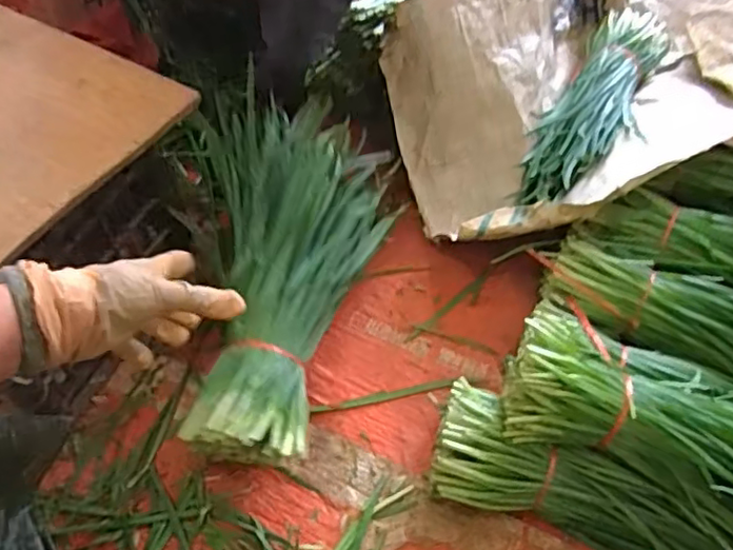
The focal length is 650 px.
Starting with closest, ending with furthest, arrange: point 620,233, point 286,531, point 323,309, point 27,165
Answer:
point 27,165
point 286,531
point 323,309
point 620,233

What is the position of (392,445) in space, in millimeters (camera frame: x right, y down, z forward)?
(31, 202, 765)

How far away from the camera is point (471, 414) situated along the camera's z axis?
69.2cm

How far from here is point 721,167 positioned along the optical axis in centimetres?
91.3

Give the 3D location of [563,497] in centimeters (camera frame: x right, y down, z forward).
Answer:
(20.6, 23.3, 66.8)

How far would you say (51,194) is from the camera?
602 millimetres

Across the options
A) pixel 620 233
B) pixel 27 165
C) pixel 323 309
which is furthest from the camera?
pixel 620 233

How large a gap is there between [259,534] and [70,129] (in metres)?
0.462

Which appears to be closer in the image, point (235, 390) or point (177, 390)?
point (235, 390)

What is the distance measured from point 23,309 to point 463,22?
0.696 m

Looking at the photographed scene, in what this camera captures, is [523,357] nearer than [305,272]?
Yes

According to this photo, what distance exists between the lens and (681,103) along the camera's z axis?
40.75 inches

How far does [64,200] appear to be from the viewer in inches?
23.68

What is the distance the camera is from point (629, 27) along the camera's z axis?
1106 mm

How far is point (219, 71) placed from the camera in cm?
112.7

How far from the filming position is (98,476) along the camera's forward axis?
74.2 cm

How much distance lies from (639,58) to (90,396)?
954mm

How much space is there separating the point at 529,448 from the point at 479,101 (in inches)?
19.12

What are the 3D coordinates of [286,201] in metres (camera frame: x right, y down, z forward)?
(-0.095, -0.087, 0.791)

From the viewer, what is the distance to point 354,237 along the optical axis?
81.1cm

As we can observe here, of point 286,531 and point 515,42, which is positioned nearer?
point 286,531

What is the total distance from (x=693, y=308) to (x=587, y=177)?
0.724ft

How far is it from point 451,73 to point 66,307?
65.0 cm
